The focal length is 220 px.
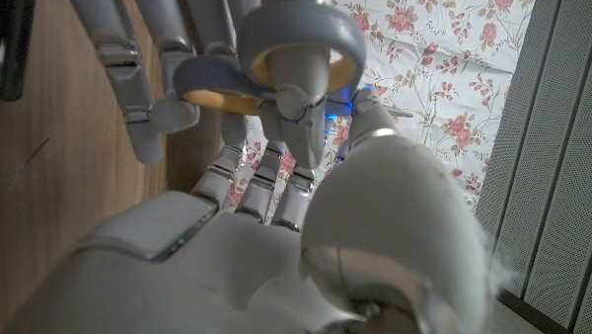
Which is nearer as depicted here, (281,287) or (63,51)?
(281,287)

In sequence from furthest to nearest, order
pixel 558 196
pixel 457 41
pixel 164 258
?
1. pixel 558 196
2. pixel 457 41
3. pixel 164 258

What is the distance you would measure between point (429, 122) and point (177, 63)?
732mm

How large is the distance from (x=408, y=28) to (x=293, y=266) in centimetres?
74.8

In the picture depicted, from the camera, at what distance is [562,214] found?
1.003 metres

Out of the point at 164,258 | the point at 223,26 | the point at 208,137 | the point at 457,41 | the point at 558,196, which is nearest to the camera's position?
the point at 164,258

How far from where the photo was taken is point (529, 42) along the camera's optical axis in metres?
1.245

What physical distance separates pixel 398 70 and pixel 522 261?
1.288 meters

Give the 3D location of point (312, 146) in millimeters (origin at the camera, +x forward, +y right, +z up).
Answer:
(94, 7, 8)

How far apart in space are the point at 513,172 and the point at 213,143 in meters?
1.661

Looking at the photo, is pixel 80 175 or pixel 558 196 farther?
pixel 558 196

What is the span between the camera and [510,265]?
3.896 ft

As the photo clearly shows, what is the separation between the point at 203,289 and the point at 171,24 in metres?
0.112

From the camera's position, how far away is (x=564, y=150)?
103.8 cm

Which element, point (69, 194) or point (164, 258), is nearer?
point (164, 258)

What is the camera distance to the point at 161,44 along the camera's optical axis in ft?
0.367

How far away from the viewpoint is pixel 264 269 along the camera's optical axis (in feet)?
0.210

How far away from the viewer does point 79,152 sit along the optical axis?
188mm

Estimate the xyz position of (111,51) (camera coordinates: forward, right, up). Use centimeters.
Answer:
(11.1, -8.9, 5.1)

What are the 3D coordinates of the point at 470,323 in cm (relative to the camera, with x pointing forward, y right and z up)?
(4.2, 3.5, -2.9)

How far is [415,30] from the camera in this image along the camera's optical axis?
0.621m

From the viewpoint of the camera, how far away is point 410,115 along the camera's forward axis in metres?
0.654

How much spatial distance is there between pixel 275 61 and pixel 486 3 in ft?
2.891
